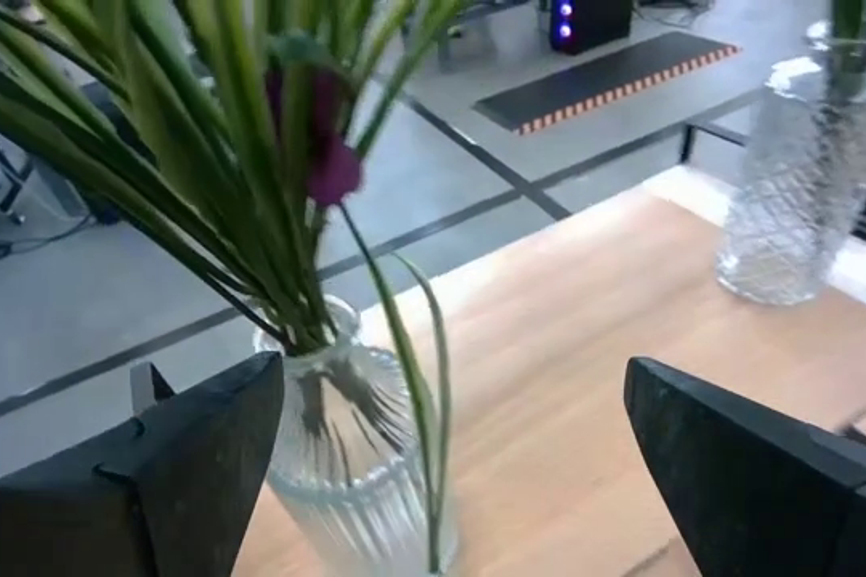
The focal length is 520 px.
If a finger tracing straight across the picture must touch the vase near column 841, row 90 before the purple flower near column 335, row 162, does it start from the left or right?
Answer:
Right
If a fog effect that thickens with distance were added to this image, which of the purple flower near column 335, row 162 or the vase would stay more clearly visible?
Answer:
The purple flower
In the camera image, does the vase fail to be on the gripper's right?
Answer:
No
If two balls were rolled at equal speed straight from the camera, one to the purple flower near column 335, row 162 and one to the vase, which object would be hit first, the vase or the purple flower near column 335, row 162?
Answer:
The purple flower
